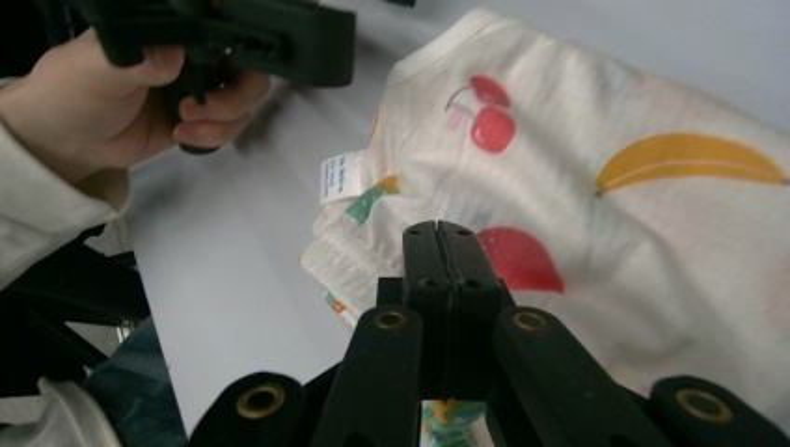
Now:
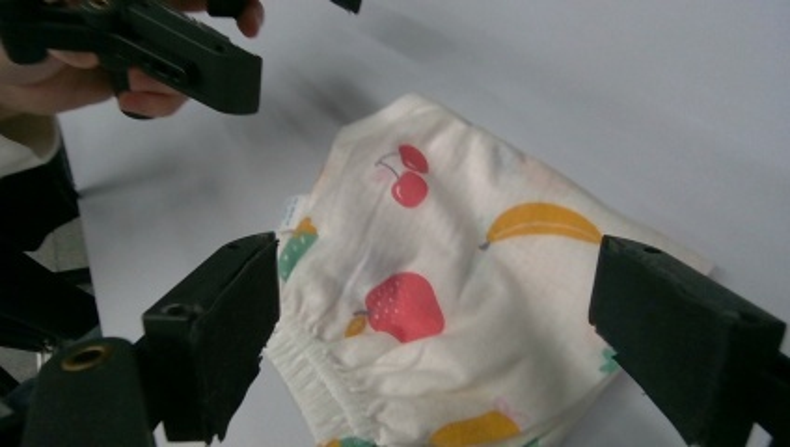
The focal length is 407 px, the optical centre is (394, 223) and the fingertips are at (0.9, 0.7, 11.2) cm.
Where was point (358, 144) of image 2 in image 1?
[419, 81]
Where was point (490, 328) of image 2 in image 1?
[627, 299]
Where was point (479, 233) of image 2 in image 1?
[589, 179]
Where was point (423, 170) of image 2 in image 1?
[505, 104]
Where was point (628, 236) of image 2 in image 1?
out of view
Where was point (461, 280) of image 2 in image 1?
[576, 235]
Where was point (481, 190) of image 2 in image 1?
[585, 125]
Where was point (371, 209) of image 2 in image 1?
[449, 161]
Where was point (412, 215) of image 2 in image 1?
[501, 161]
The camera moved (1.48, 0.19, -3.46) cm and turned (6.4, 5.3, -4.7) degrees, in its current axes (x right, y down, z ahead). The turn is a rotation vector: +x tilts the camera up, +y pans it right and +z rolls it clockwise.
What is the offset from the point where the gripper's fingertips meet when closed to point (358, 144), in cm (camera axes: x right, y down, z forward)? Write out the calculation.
Same point in image 1: (419, 81)
Lens distortion: small
With the camera's turn undone = (419, 81) rotated by (-6.4, -5.3, 4.7) degrees = (390, 131)
Parallax in x = 390 - 358 = 32 px
Pixels from centre = 390 - 394 = -4 px
Depth = (focal length * move right - pixels from centre * move ahead) / parallax = (407 * 1.48 - (-4) * (-3.46)) / 32 = (602.36 - 13.84) / 32 = 588.52 / 32 = 18.4 cm
Right of the camera = (x - centre x) * depth / focal length = (358 - 394) * 18.4 / 407 = -1.6 cm
Down from the camera = (y - centre y) * depth / focal length = (144 - 223) * 18.4 / 407 = -3.6 cm
From the fingertips = (right, down, depth) - fingertips = (-1.6, -3.6, 18.4) - (0.9, 0.7, 11.2) = (-2.5, -4.3, 7.2) cm
Between the fingers? no
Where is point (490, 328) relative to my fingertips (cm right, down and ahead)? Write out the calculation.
Same point in image 1: (627, 299)
Lens distortion: small
With the camera's turn undone = (627, 299) rotated by (-6.4, -5.3, 4.7) degrees = (577, 360)
Parallax in x = 577 - 490 = 87 px
Pixels from centre = 577 - 394 = 183 px
Depth = (focal length * move right - pixels from centre * move ahead) / parallax = (407 * 1.48 - 183 * (-3.46)) / 87 = (602.36 - (-633.18)) / 87 = 1235.54 / 87 = 14.2 cm
Right of the camera = (x - centre x) * depth / focal length = (490 - 394) * 14.2 / 407 = 3.3 cm
Down from the camera = (y - centre y) * depth / focal length = (328 - 223) * 14.2 / 407 = 3.7 cm
From the fingertips = (right, down, depth) - fingertips = (3.3, 3.7, 14.2) - (0.9, 0.7, 11.2) = (2.4, 3.0, 3.0) cm
Between the fingers? no
